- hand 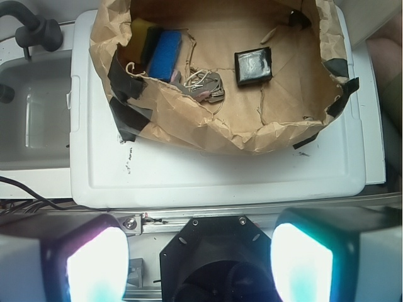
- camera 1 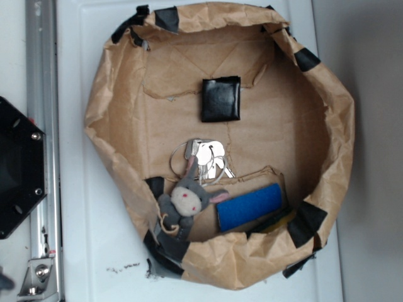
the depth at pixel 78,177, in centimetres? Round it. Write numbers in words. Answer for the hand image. twenty-eight centimetres
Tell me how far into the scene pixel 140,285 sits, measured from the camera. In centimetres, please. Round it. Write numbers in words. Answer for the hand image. twenty-seven centimetres
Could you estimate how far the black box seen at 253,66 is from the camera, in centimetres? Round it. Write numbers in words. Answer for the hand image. twenty-seven centimetres
